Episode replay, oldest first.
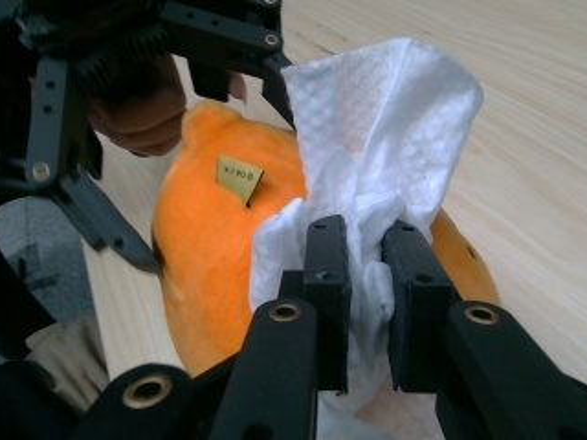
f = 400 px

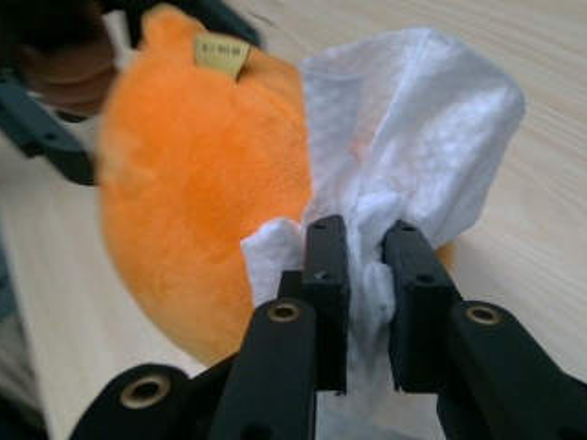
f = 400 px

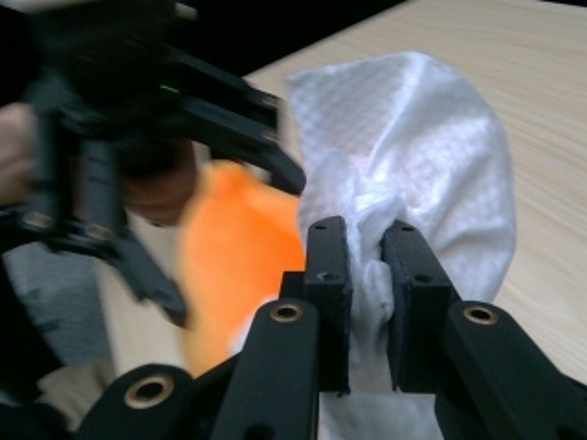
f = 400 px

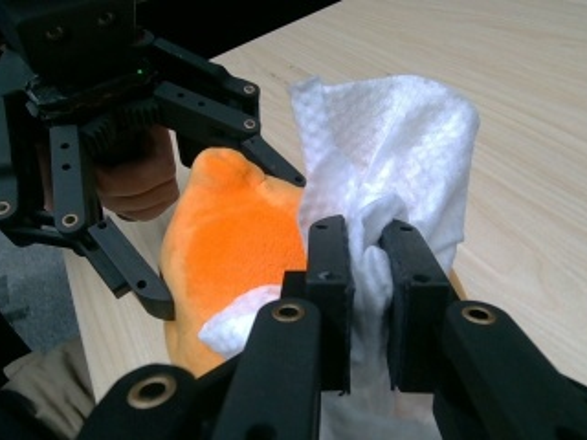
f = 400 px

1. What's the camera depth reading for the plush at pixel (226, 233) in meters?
The plush at pixel (226, 233) sits about 0.119 m away.
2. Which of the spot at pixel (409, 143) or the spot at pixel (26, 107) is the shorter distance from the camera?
The spot at pixel (409, 143) is closest.
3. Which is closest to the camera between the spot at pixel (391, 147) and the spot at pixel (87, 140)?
The spot at pixel (391, 147) sits closer.
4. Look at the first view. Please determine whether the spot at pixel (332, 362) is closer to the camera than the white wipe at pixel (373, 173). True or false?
true
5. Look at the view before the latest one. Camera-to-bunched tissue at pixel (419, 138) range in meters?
That's 0.101 m.
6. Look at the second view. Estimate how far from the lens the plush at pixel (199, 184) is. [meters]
The plush at pixel (199, 184) sits about 0.129 m away.
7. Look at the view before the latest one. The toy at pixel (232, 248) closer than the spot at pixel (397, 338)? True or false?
false
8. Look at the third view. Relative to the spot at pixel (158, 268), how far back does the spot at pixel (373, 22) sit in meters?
It's 0.438 m farther away.
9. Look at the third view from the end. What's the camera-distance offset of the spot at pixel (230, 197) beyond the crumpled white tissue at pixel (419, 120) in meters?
0.032 m.
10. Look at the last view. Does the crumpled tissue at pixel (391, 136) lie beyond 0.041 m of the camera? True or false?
true
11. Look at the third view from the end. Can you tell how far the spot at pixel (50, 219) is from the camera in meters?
It's roughly 0.275 m from the lens.
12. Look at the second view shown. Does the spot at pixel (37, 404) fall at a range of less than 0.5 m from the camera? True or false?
true
